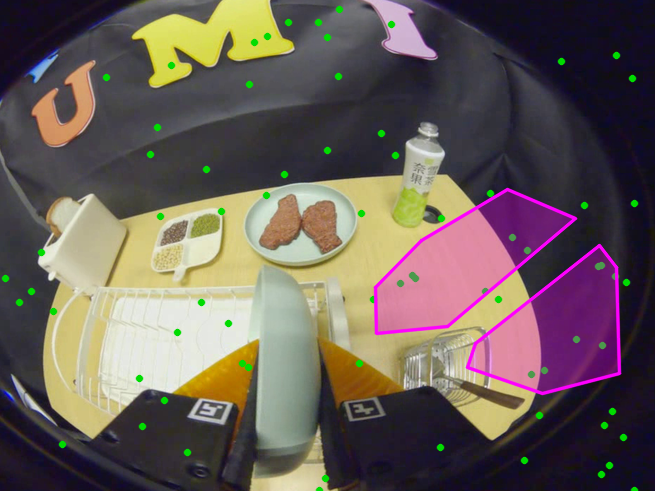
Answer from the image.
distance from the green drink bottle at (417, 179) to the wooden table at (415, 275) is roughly 17.6 centimetres
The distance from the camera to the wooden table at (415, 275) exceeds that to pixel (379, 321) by 5.0 centimetres.
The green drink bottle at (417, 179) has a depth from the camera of 32.7 centimetres.
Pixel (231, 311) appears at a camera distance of 30.3 centimetres.
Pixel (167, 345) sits 25.2 centimetres from the camera.
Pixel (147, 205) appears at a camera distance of 54.2 centimetres.
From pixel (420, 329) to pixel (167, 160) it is 70.2 centimetres.
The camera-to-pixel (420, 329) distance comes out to 28.7 centimetres.
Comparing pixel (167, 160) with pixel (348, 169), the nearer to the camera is pixel (167, 160).
